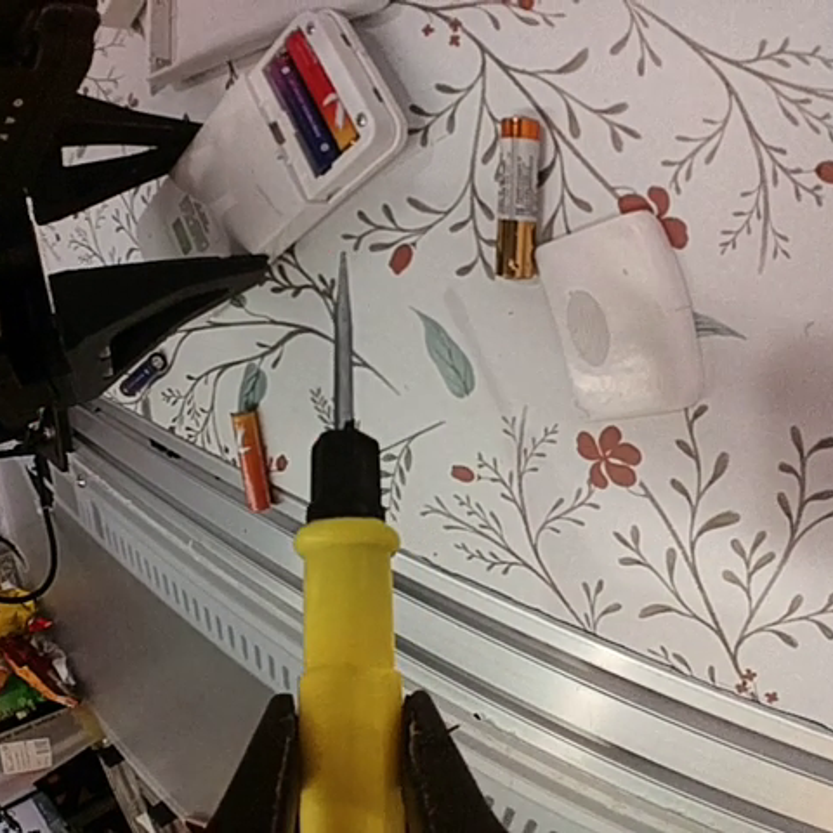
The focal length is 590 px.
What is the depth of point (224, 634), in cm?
31.7
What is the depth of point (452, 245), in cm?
16.7
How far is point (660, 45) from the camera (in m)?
0.11
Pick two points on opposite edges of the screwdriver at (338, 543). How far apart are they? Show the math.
Actual span ≈ 1.8 cm
Opposite edges: (295, 544), (398, 542)
Span in the image = √((398 − 295)² + (544 − 542)²) = 103 px
